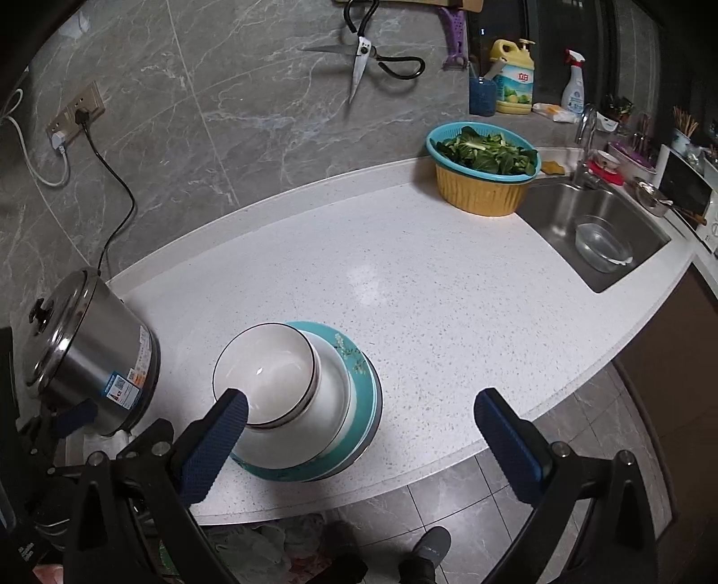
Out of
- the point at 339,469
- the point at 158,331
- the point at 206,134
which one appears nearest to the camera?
the point at 339,469

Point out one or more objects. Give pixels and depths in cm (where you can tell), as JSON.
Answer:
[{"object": "sink", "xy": [593, 224]}, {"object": "top bowl", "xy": [265, 372], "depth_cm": 27.8}]

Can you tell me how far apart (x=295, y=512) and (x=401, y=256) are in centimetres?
41.2

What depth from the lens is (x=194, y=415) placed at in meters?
0.324

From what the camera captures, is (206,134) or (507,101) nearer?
(206,134)

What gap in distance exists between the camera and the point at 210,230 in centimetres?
52.4

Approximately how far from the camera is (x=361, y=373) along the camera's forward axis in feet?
0.957

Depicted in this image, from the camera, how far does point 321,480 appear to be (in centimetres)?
26.7

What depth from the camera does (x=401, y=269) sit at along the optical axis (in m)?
0.440

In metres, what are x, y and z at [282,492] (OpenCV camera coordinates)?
(-0.090, 0.212, 0.261)

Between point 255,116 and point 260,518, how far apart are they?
62.9 centimetres

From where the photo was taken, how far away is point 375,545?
0.777 metres

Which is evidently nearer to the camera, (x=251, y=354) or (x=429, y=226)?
(x=251, y=354)

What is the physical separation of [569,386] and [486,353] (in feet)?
0.449

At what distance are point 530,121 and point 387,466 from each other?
0.911 metres

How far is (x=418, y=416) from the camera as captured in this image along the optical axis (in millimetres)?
302

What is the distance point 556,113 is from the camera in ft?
1.745

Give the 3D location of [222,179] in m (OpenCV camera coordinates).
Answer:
(-0.277, -0.264, 0.459)
